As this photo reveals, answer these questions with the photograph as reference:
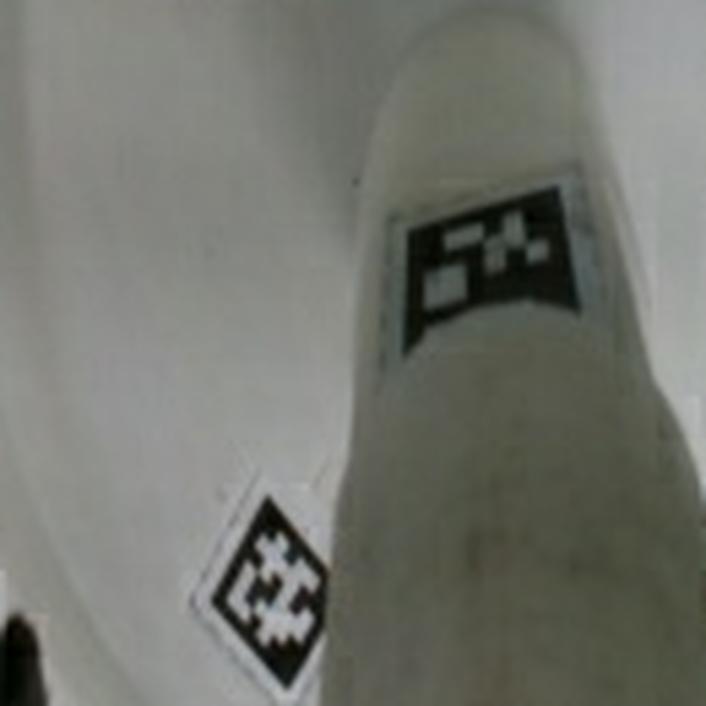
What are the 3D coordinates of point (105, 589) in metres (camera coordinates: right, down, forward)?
(-0.050, 0.027, 0.176)

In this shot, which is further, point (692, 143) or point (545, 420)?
point (692, 143)

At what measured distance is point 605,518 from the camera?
0.079 m

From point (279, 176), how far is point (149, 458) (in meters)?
0.044

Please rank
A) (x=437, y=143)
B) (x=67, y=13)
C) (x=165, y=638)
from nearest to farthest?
(x=437, y=143) → (x=67, y=13) → (x=165, y=638)

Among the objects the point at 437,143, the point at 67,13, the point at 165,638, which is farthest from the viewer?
the point at 165,638

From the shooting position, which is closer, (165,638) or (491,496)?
(491,496)

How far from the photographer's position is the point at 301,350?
6.30 inches

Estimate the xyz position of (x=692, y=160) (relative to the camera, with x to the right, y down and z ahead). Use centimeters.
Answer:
(5.6, -1.8, 14.0)

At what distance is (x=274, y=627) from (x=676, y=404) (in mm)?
83

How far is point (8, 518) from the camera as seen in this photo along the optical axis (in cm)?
16.6

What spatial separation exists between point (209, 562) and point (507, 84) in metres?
0.085

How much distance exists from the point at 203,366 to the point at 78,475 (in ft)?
0.095

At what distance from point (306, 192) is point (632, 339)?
6.7cm

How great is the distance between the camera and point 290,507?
0.171m

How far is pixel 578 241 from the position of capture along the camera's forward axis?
0.351 feet

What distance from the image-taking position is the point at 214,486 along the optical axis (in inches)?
6.70

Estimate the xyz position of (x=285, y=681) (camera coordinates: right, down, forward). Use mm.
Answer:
(-14, 39, 183)

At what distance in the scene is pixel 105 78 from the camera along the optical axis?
0.147 metres

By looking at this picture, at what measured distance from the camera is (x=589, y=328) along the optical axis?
0.311 ft

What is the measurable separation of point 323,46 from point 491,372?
63mm

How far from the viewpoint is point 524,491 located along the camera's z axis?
0.080m

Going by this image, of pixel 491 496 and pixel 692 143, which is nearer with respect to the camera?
pixel 491 496
